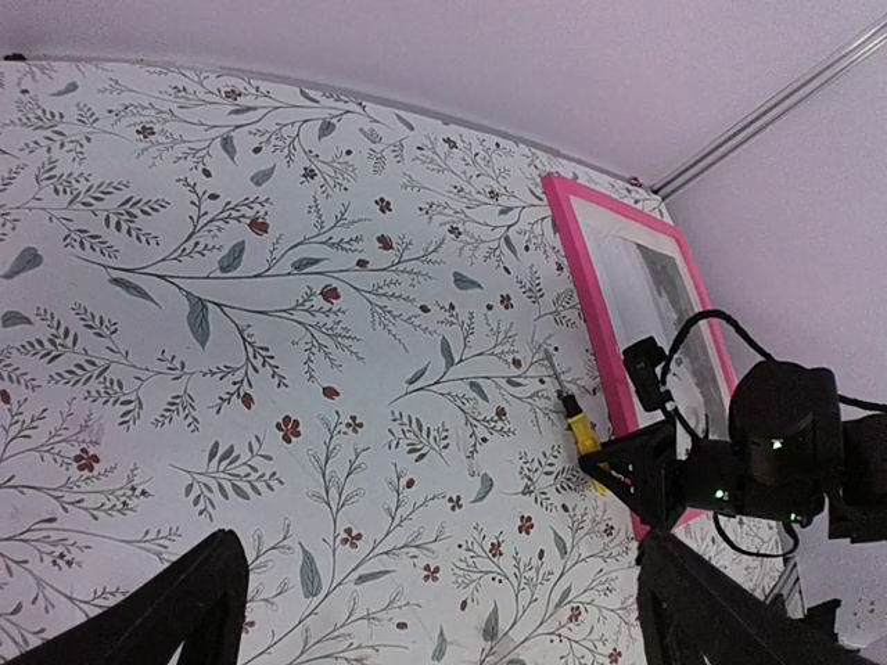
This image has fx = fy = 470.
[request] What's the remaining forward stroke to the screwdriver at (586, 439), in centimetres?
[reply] Looks like 25.6 centimetres.
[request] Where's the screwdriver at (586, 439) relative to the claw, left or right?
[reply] The answer is right.
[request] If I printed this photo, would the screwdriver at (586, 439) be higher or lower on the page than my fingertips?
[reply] In the photo, the screwdriver at (586, 439) appears higher than the fingertips.
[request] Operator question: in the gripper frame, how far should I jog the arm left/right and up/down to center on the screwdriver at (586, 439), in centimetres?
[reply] Move the gripper 13.0 centimetres to the right and 17.7 centimetres down.
